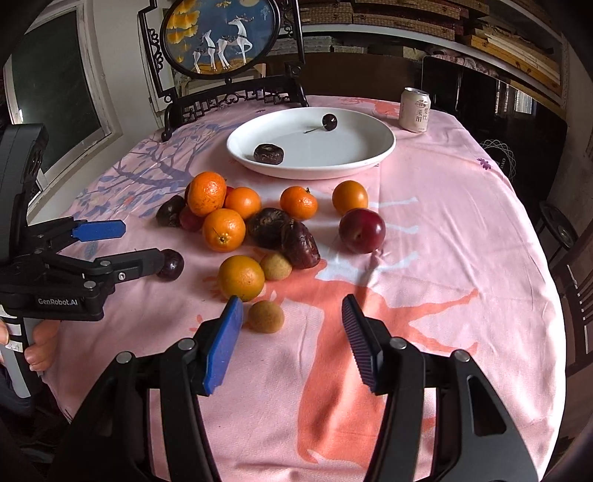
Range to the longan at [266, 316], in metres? 0.148
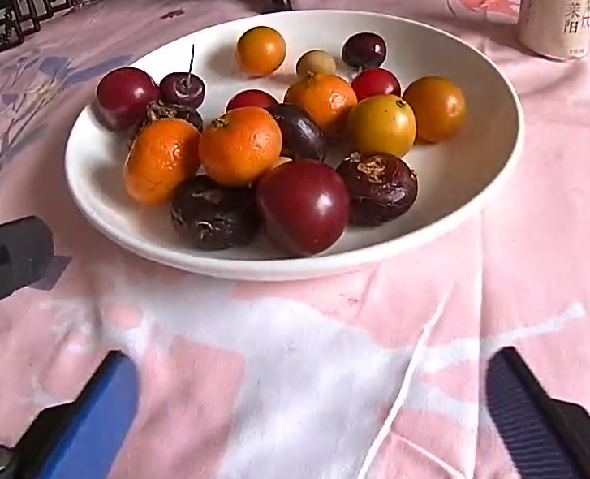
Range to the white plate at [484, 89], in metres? 0.273
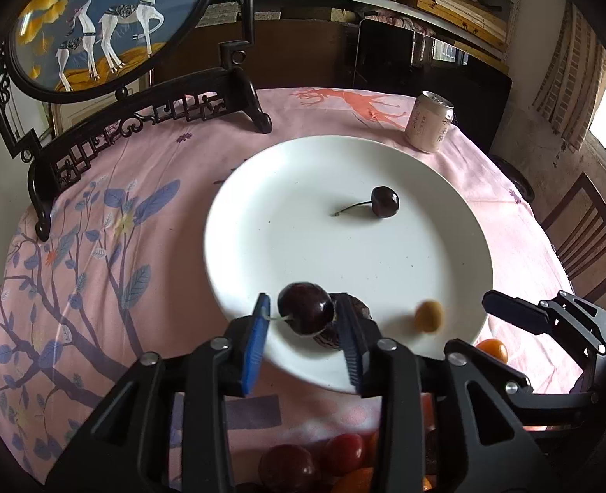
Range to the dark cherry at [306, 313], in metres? 0.113
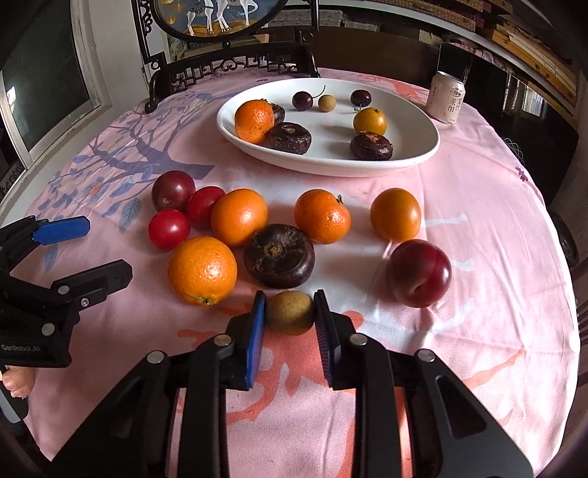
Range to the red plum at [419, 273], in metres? 0.104
